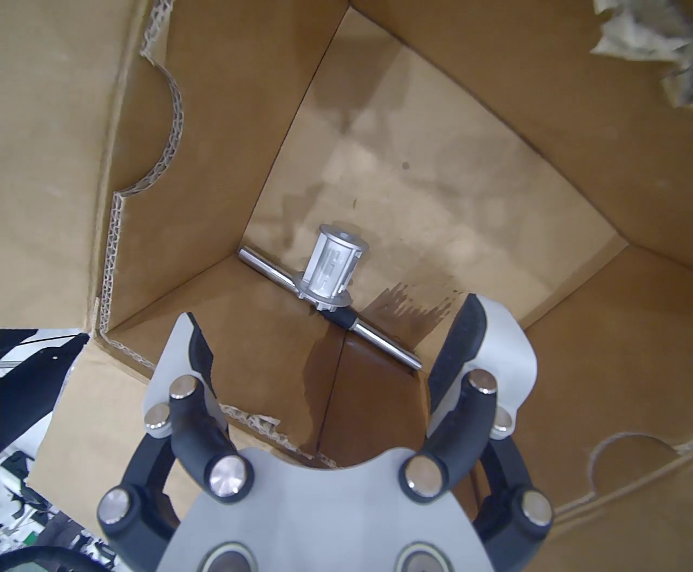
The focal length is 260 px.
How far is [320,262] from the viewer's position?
22.1 centimetres

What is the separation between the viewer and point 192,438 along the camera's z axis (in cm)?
6.6

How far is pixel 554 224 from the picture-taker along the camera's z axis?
211 millimetres

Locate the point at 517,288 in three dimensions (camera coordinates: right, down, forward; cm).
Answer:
(16.8, 0.0, 24.1)

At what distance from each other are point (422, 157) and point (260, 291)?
18.4 cm

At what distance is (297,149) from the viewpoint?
0.219 metres

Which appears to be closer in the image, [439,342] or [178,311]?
[178,311]

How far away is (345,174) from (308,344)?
0.497 ft

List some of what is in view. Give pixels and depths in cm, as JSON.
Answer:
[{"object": "cardboard box", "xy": [433, 162], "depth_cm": 20.7}, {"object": "thin shiny rod", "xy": [379, 339], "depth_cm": 27.5}]

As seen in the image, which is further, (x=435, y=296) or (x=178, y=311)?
(x=435, y=296)

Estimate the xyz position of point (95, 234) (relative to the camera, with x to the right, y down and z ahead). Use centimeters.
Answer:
(-10.2, -2.3, 10.4)

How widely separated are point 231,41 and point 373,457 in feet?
0.813

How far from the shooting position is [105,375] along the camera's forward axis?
14.2 cm

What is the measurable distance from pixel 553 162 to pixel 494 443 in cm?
21.3

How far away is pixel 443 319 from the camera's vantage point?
270 millimetres

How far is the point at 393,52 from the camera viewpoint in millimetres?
177

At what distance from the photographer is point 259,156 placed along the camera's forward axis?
0.194 meters

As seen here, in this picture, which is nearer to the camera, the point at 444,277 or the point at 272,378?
the point at 272,378
